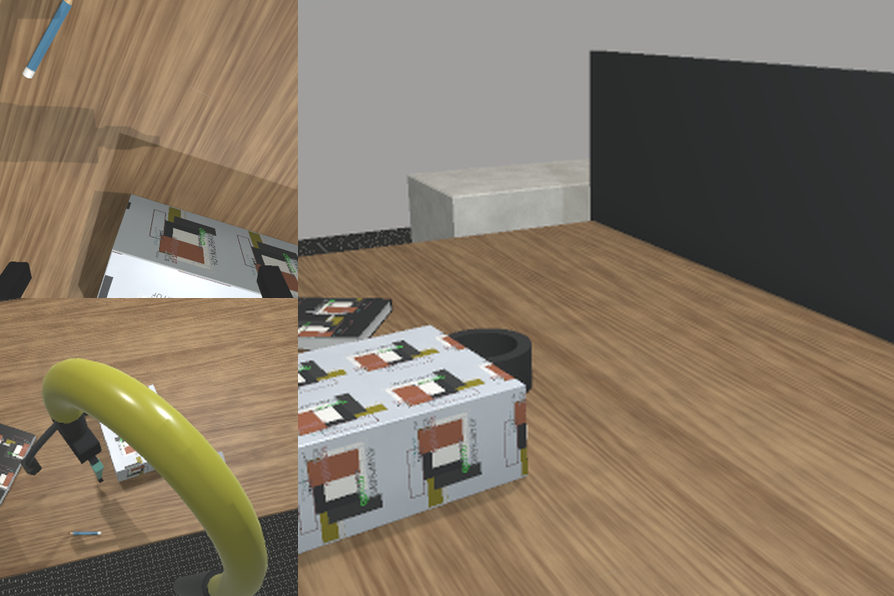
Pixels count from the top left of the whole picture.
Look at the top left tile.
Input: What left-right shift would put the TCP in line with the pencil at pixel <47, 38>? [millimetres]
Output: Left: 92 millimeters.
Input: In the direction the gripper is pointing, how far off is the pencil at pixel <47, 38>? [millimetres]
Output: Approx. 162 millimeters.
